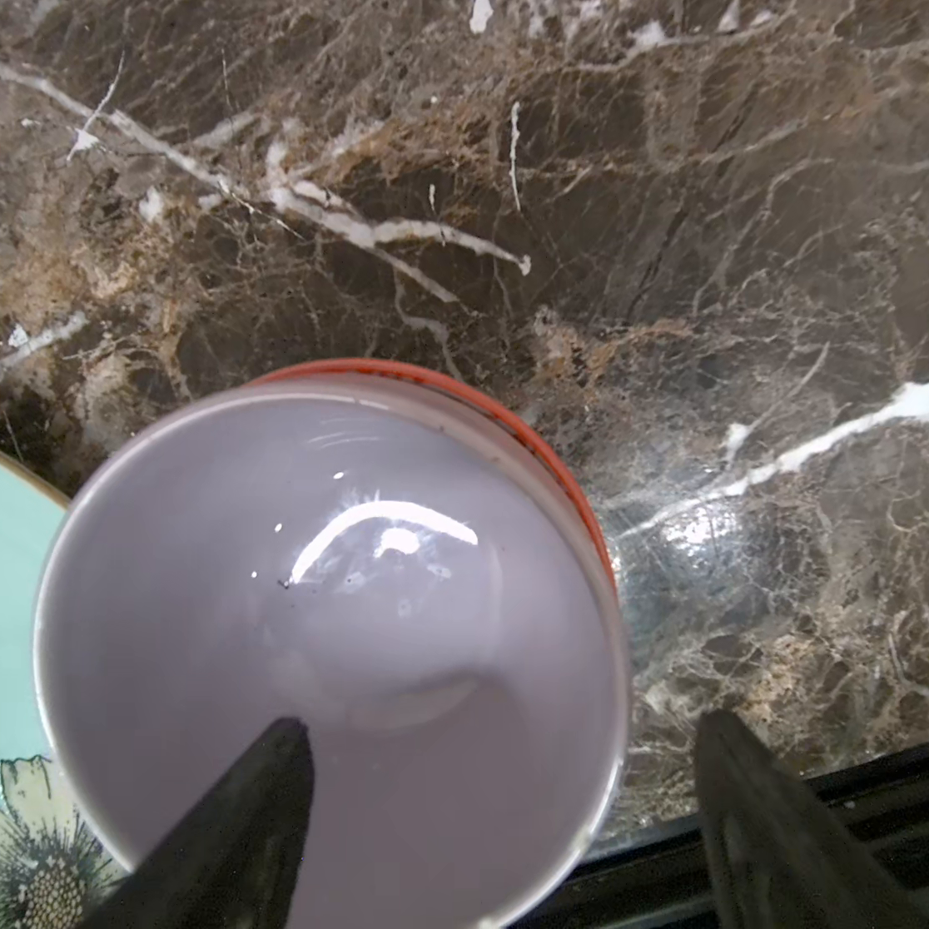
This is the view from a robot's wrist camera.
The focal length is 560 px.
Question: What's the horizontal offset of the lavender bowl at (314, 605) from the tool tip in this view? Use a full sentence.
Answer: The lateral move that lines the hand up with the lavender bowl at (314, 605) is 2.0 in to the left.

